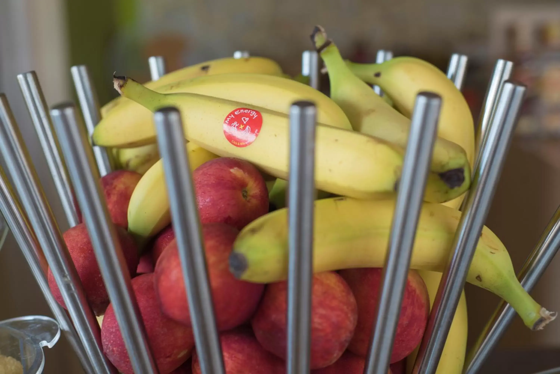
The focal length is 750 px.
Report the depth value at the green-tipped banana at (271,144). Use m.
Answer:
0.438
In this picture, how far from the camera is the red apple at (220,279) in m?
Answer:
0.382
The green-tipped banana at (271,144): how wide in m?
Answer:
0.036
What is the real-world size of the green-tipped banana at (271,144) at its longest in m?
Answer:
0.207
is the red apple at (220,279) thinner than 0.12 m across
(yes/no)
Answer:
yes
